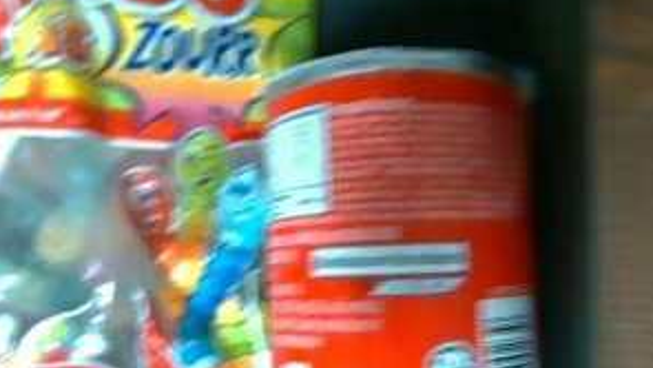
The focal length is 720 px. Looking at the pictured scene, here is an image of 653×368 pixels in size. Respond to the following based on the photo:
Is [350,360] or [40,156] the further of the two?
[40,156]

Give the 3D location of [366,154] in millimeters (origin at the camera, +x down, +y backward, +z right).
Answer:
(-7, -160, 9)

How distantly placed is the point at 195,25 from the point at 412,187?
83 mm

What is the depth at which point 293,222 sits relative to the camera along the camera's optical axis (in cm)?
16.6

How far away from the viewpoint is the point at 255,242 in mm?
197

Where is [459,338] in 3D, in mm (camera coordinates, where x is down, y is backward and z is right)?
(34, -155, 29)

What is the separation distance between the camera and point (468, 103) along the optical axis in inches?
6.37

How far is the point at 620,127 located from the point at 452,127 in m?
0.087

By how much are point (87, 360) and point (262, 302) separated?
50 millimetres

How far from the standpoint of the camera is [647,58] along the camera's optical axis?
22.0 cm

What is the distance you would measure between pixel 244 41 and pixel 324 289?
0.268 feet

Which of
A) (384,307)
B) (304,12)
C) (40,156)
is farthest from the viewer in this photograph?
(304,12)

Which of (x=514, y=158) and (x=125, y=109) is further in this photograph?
(x=125, y=109)

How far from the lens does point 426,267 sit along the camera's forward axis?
0.514 feet

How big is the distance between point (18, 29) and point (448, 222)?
0.125m

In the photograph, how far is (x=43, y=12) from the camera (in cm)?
19.1

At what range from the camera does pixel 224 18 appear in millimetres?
205

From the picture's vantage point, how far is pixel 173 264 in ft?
0.635

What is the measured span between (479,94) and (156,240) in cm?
9.3

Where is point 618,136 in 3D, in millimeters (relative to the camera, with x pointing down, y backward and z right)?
(-15, -220, 91)

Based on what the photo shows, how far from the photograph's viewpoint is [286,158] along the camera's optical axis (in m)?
0.168

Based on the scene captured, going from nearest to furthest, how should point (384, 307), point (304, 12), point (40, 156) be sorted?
point (384, 307), point (40, 156), point (304, 12)

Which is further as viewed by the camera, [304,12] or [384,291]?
[304,12]
